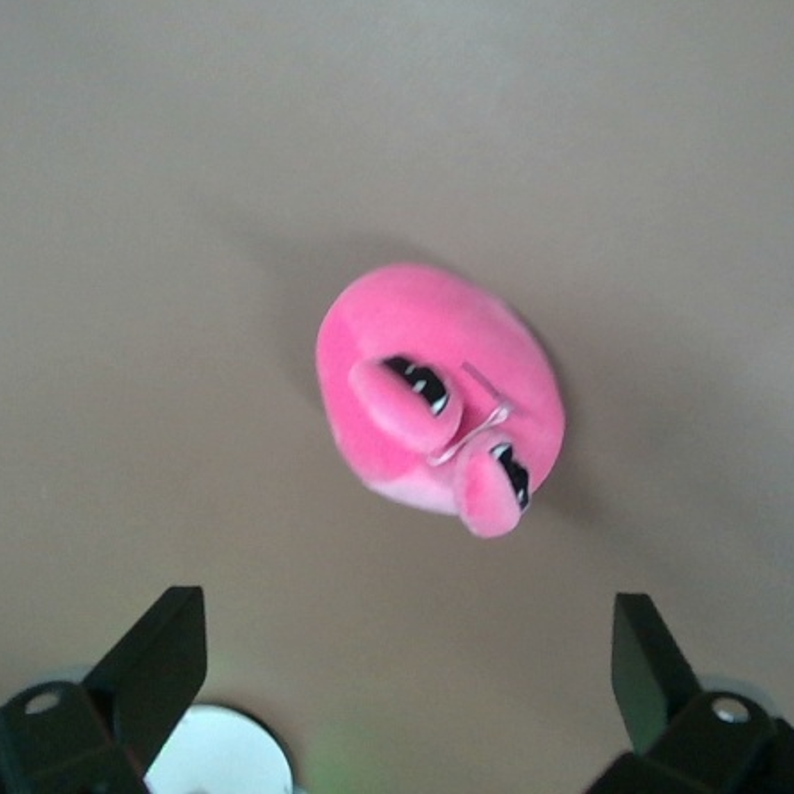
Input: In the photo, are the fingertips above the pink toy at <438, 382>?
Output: no
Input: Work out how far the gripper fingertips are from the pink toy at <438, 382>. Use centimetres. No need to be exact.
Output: 22 centimetres
